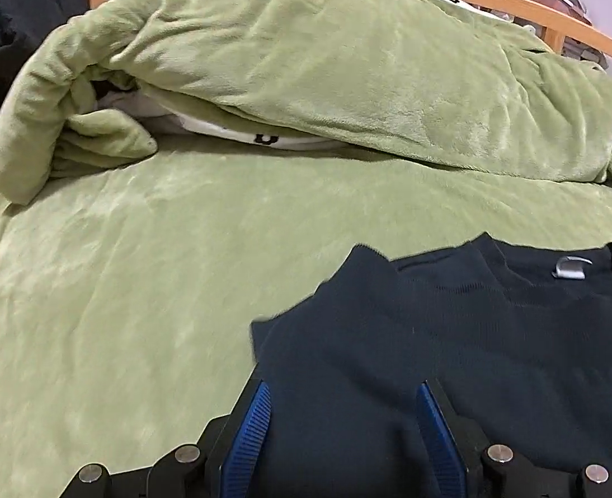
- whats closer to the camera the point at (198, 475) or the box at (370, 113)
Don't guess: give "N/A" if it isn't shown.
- N/A
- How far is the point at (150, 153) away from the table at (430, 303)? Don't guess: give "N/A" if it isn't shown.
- N/A
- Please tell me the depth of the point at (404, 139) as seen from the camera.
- 356 millimetres
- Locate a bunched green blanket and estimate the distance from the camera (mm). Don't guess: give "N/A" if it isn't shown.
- (348, 78), 347 millimetres
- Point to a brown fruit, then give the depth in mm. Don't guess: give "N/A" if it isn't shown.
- N/A
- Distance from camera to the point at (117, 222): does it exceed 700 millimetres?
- no
